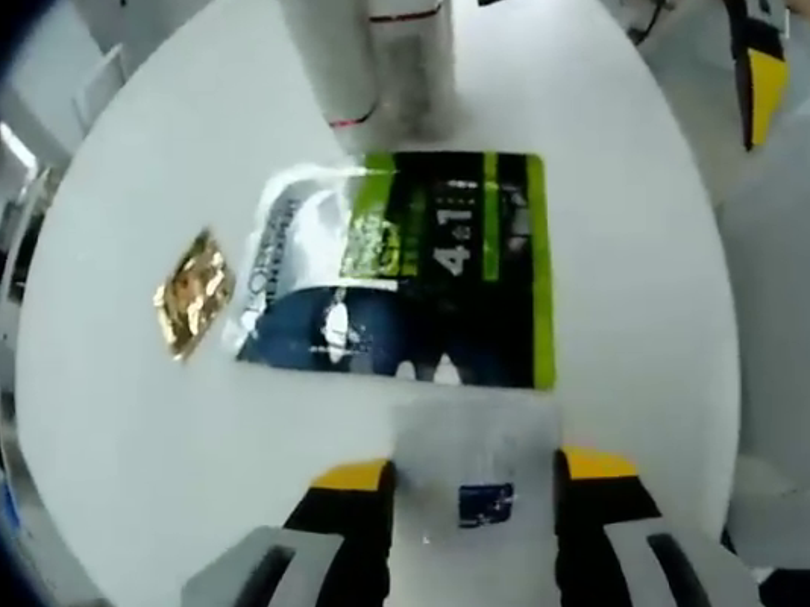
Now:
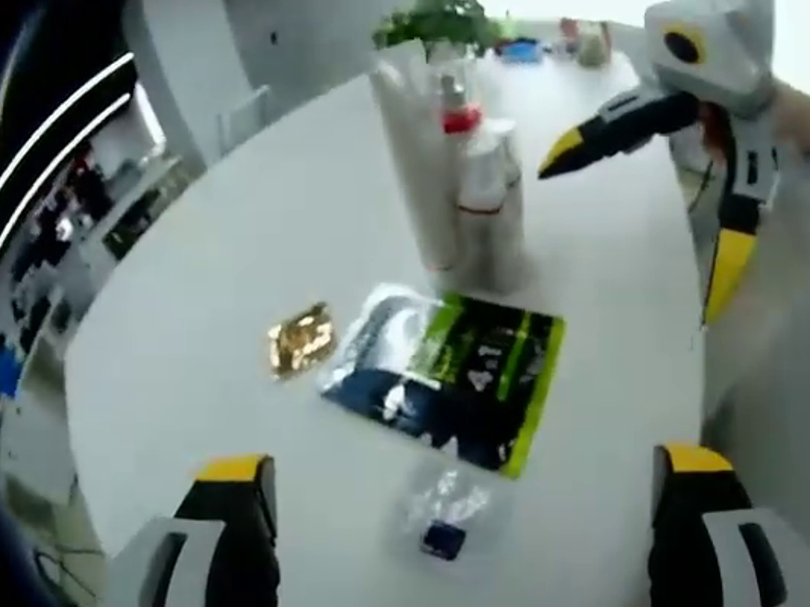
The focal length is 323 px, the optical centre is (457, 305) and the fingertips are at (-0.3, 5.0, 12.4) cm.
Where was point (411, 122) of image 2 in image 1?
out of view
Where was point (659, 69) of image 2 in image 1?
out of view
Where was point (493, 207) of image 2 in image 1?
[427, 7]
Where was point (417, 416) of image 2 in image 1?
[379, 341]
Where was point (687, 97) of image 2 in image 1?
out of view
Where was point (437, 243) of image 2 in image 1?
[346, 85]
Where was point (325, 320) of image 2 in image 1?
[213, 251]
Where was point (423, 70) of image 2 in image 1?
out of view
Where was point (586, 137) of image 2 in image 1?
out of view
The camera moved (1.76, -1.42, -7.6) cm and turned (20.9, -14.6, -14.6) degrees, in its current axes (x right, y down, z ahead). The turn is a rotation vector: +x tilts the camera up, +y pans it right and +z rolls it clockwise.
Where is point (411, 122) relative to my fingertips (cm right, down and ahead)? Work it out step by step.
Match in image 1: out of view, so can't triangulate
Estimated depth: about 15.0 cm
Right of the camera: about -2.4 cm
Down from the camera: about -9.7 cm
Offset = (right, down, depth) - fingertips = (-2.4, -9.7, 15.0) - (-0.3, 5.0, 12.4) = (-2.1, -14.7, 2.6) cm
Is that point where the fingertips would close? no
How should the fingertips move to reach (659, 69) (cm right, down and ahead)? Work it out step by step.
Match in image 1: out of view, so can't triangulate
Estimated depth: about 13.9 cm
Right of the camera: about 13.4 cm
Down from the camera: about -15.7 cm
Offset = (right, down, depth) - fingertips = (13.4, -15.7, 13.9) - (-0.3, 5.0, 12.4) = (13.7, -20.7, 1.5) cm
Is that point where the fingertips would close? no
